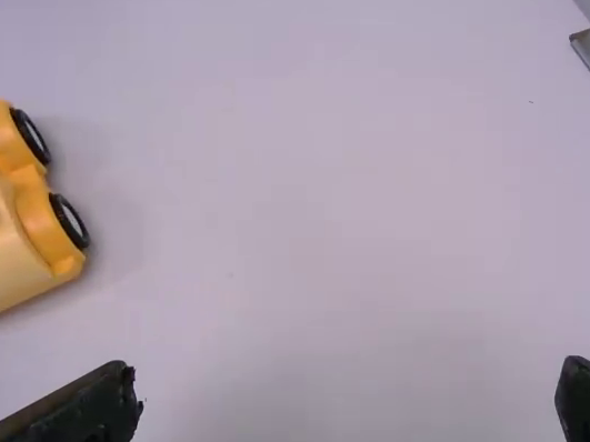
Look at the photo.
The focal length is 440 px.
Centering the tool tip on the vehicle at <26, 207> calls for a sideways translation of 12.8 centimetres left.
Along the tool axis, the vehicle at <26, 207> sits beyond the tool tip by 8.7 centimetres.
In the gripper frame, the vertical correction needed to align with the vehicle at <26, 207> is 0.4 centimetres up.
